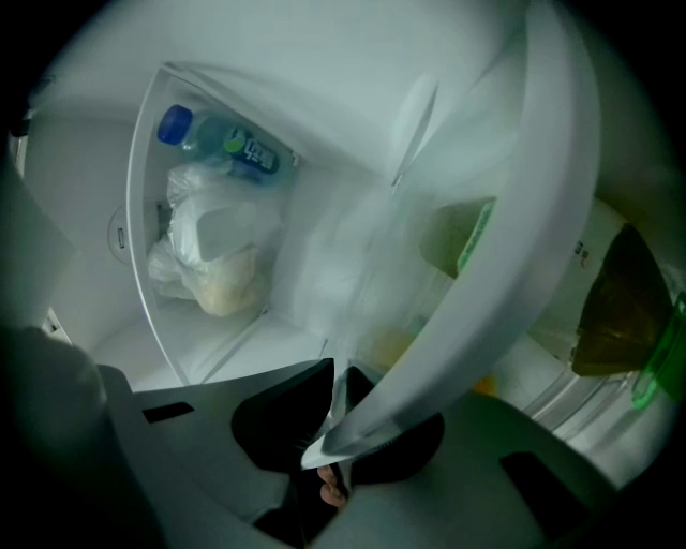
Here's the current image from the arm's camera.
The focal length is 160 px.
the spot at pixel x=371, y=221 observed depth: 0.30 m
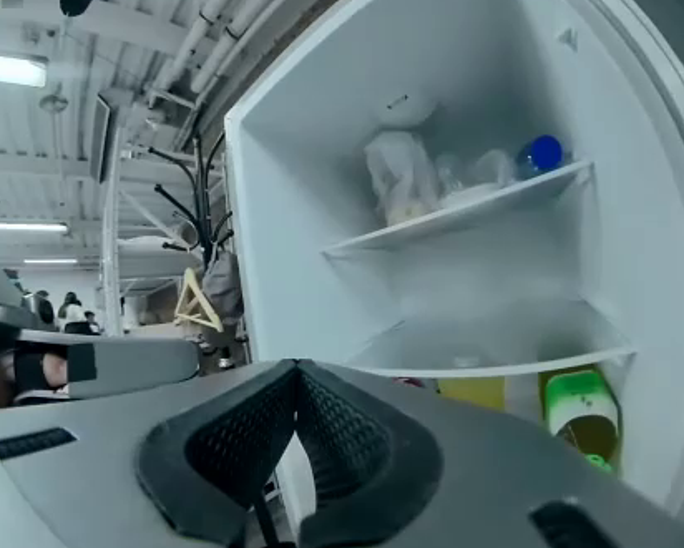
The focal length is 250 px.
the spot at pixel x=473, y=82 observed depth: 0.34 m
